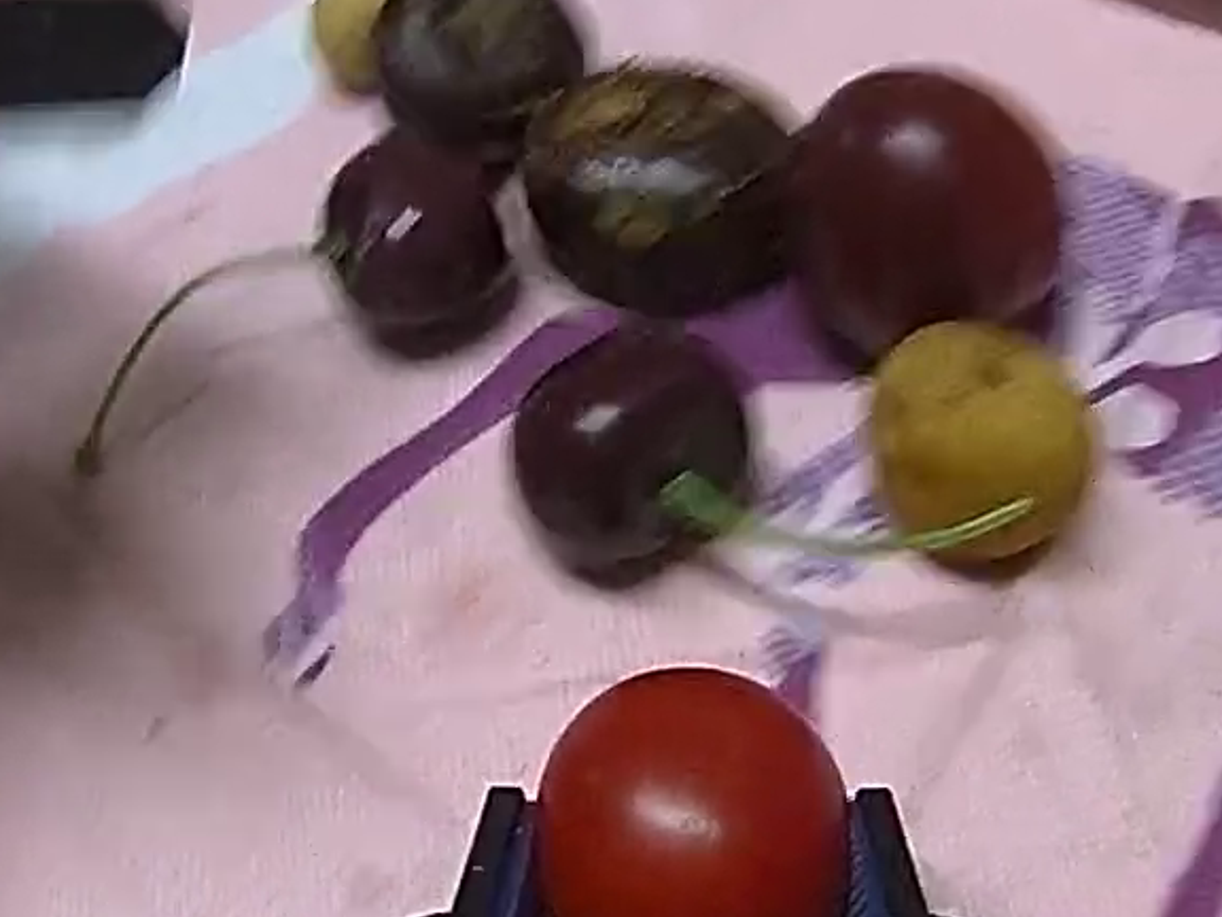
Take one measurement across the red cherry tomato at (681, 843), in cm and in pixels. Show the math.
True size ≈ 2.7 cm
Edges: (537, 843), (847, 843)
Size in the image = 847 − 537 = 310 px
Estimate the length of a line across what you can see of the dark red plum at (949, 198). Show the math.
True size ≈ 3.5 cm
Edges: (789, 239), (1057, 172)
Size in the image = √((1057 − 789)² + (239 − 172)²) = 276 px
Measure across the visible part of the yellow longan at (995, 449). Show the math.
True size ≈ 2.6 cm
Edges: (866, 443), (1095, 455)
Size in the image = √((1095 − 866)² + (455 − 443)²) = 229 px
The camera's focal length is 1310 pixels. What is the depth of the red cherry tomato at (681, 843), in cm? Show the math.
Distance = focal length × true size / size in the image = 1310 × 2.7 / 310 = 11.4 cm
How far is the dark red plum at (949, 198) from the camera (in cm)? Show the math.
Distance = focal length × true size / size in the image = 1310 × 3.5 / 276 = 16.6 cm
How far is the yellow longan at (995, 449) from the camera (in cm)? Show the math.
Distance = focal length × true size / size in the image = 1310 × 2.6 / 229 = 14.9 cm
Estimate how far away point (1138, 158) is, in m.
0.197
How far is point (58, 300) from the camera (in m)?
0.194
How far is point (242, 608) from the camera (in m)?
0.156
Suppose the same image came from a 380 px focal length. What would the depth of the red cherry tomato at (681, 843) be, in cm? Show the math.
Distance = focal length × true size / size in the image = 380 × 2.7 / 310 = 3.3 cm
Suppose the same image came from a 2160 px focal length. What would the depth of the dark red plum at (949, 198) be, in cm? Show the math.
Distance = focal length × true size / size in the image = 2160 × 3.5 / 276 = 27.4 cm
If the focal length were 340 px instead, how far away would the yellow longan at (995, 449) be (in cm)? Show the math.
Distance = focal length × true size / size in the image = 340 × 2.6 / 229 = 3.9 cm
